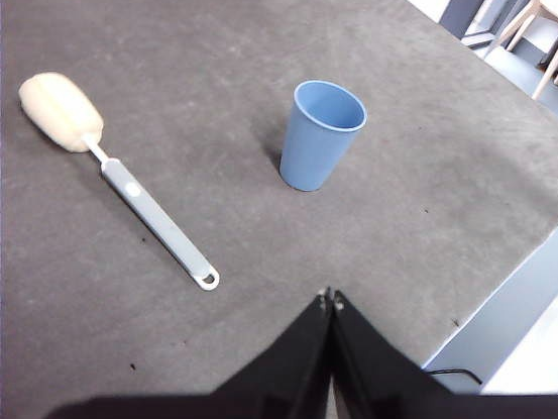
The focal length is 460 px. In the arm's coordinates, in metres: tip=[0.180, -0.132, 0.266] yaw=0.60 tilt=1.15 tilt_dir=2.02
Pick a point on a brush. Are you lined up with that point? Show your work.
Brush: at (121, 178)
Where the gripper would land if lowered straight down: below the picture
Gap right in the picture ≈ -0.135 m
Gap up in the picture ≈ 0.260 m
Picture right, in the arm's axes = (cos(yaw), sin(yaw)) = (cos(0.60), sin(0.60)) = (0.825, 0.565)
Picture up, in the arm's axes = (-sin(yaw), cos(yaw)) = (-0.565, 0.825)
Move = gap right * picture right + gap up * picture up = -0.135 * (0.825, 0.565) + 0.260 * (-0.565, 0.825) = (-0.258, 0.138) m
Target = tip + move = (0.180, -0.132) + (-0.258, 0.138) = (-0.078, 0.006) m
Distance to move = sqrt((-0.258)^2 + 0.138^2) = 0.293 m
Lined up (within 0.02 m)? 0.293 >= 0.02, so no
